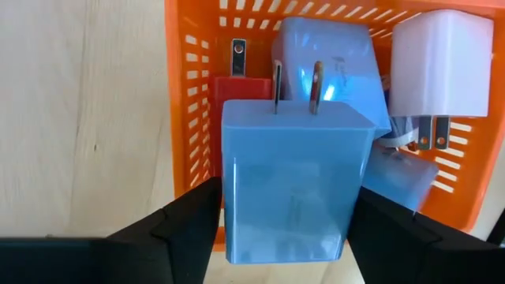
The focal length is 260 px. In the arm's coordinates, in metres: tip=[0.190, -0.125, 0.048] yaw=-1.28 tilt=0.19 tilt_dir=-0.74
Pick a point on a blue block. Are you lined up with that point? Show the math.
Blue block: pixel (292, 181)
Where the gripper would land: (278, 189)
Error right in the picture ≈ -0.003 m
Error up in the picture ≈ 0.014 m
Picture right, in the arm's axes = (cos(yaw), sin(yaw)) = (cos(-1.28), sin(-1.28)) = (0.287, -0.958)
Picture up, in the arm's axes = (-sin(yaw), cos(yaw)) = (0.958, 0.287)
Move = error right × picture right + error up × picture up = -0.003 × (0.287, -0.958) + 0.014 × (0.958, 0.287) = (0.013, 0.007) m
New position = tip + move = (0.190, -0.125) + (0.013, 0.007) = (0.203, -0.118) m
Length of the move = √(0.013² + 0.007²) = 0.015 m
Lined up (within 0.02 m)? 0.015 < 0.02, so yes
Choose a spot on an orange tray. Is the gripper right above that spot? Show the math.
Orange tray: pixel (185, 95)
Where the gripper would land: (278, 189)
Error right in the picture ≈ -0.036 m
Error up in the picture ≈ 0.040 m
Picture right, in the arm's axes = (cos(yaw), sin(yaw)) = (cos(-1.28), sin(-1.28)) = (0.287, -0.958)
Picture up, in the arm's axes = (-sin(yaw), cos(yaw)) = (0.958, 0.287)
Move = error right × picture right + error up × picture up = -0.036 × (0.287, -0.958) + 0.040 × (0.958, 0.287) = (0.028, 0.046) m
New position = tip + move = (0.190, -0.125) + (0.028, 0.046) = (0.218, -0.079) m
Length of the move = √(0.028² + 0.046²) = 0.054 m
Lined up (within 0.02 m)? 0.054 ≥ 0.02, so no
